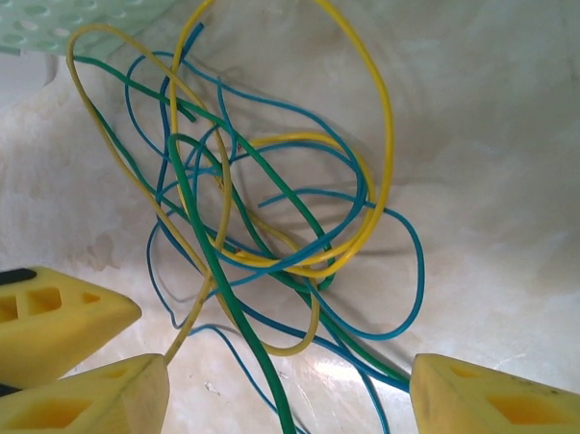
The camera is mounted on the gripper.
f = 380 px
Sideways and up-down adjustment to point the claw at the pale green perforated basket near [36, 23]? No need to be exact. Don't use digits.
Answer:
left: twelve centimetres; up: eight centimetres
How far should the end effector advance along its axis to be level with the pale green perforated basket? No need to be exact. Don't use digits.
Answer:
fourteen centimetres
